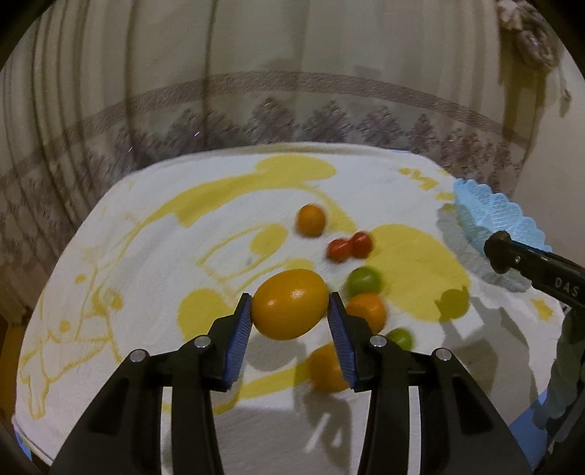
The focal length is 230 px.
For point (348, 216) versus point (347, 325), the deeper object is point (348, 216).
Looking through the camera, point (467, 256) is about 9.6 inches away.
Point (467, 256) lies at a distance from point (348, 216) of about 7.4 inches.
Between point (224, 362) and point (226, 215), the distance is 10.1 inches.
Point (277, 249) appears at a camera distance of 10.3 inches.
